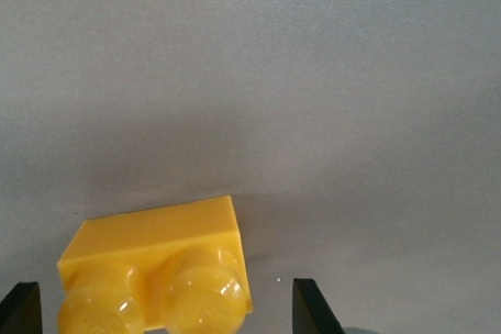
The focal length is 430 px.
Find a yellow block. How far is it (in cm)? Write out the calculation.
Position in the image: (164, 266)
Opposite edges: (66, 297), (244, 266)
Span in pixels = √((244 - 66)² + (297 - 266)²) = 181 px
True span ≈ 5.8 cm
Distance from the camera = focal length · true span / span in pixels = 430 · 5.8 / 181 = 13.8 cm
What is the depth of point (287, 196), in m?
0.177
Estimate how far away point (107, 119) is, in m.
0.170
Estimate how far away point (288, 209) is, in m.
0.178
